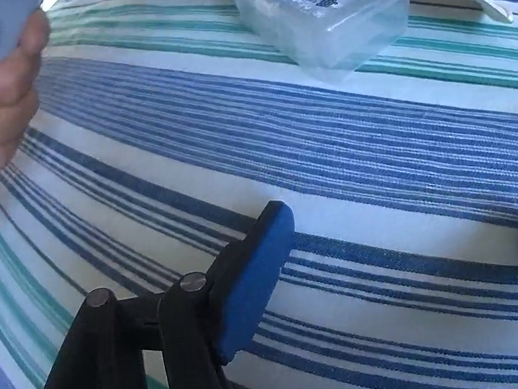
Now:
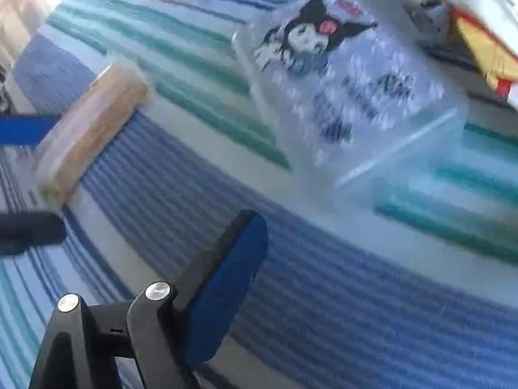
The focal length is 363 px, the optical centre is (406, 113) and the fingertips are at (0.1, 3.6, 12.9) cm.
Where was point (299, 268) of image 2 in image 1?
[307, 115]
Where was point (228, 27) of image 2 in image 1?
out of view
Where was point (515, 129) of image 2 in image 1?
[444, 15]
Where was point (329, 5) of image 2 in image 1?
out of view
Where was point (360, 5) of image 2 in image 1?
out of view
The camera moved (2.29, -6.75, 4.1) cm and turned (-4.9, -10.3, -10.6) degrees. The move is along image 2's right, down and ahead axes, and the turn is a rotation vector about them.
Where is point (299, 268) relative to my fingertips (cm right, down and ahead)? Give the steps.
Match in image 1: (307, 115)
Lens distortion: too large to triangulate
Depth by eye ≈ 10.9 cm
Right of the camera ≈ -3.6 cm
Down from the camera ≈ 5.1 cm
Offset = (right, down, depth) - fingertips = (-3.6, 5.1, 10.9) - (0.1, 3.6, 12.9) = (-3.7, 1.5, -2.0) cm
If I closed now, would that point be between the fingertips? maybe
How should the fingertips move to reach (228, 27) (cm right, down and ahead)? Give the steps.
Match in image 1: out of view, so can't triangulate
Depth by eye ≈ 18.3 cm
Right of the camera ≈ -10.0 cm
Down from the camera ≈ -4.9 cm
Offset = (right, down, depth) - fingertips = (-10.0, -4.9, 18.3) - (0.1, 3.6, 12.9) = (-10.1, -8.5, 5.4) cm
If I closed now, would that point be between the fingertips? no
